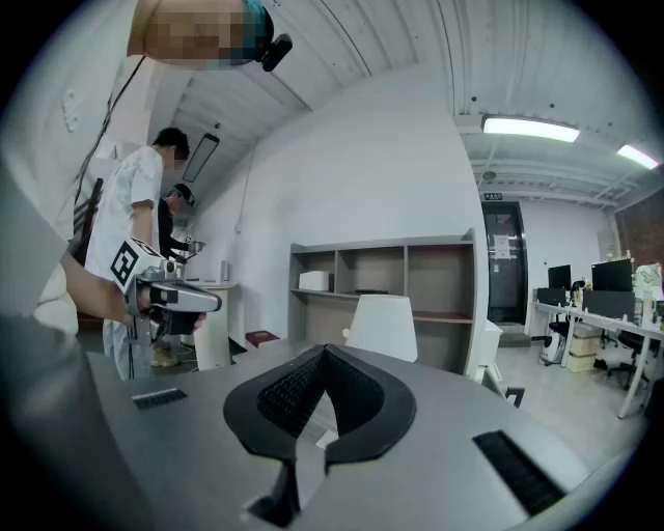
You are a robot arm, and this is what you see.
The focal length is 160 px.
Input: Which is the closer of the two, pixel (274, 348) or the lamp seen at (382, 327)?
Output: The lamp seen at (382, 327)
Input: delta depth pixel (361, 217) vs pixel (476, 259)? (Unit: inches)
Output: 16.5in
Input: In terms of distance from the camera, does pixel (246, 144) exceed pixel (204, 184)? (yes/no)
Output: No
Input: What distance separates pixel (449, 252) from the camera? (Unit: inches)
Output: 24.3in
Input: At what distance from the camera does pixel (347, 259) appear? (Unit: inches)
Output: 33.2in
